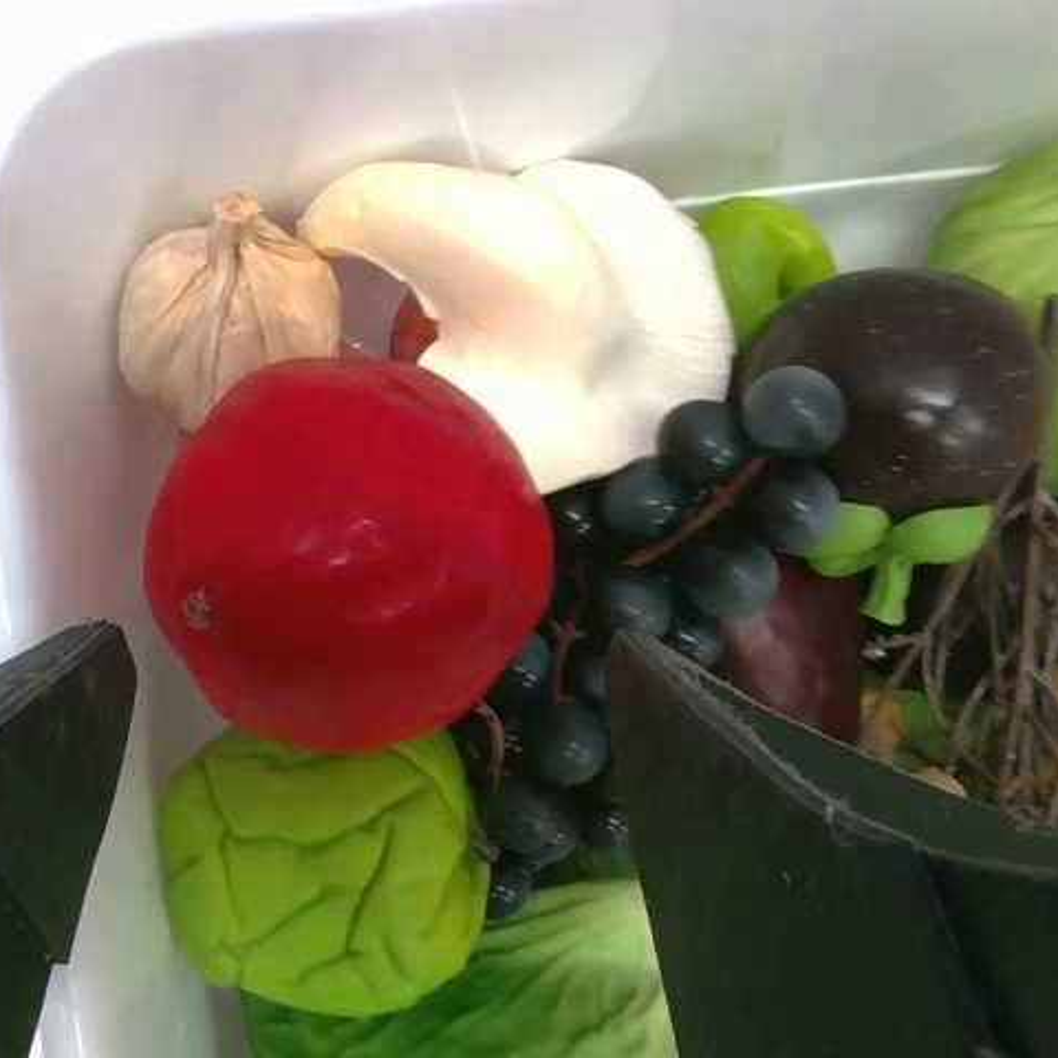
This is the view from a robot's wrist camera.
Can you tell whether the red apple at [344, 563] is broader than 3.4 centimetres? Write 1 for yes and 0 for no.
1
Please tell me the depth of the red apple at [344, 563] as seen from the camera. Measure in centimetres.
15.1 centimetres
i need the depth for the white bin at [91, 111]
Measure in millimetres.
151 millimetres
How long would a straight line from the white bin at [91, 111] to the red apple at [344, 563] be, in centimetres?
8.2 centimetres
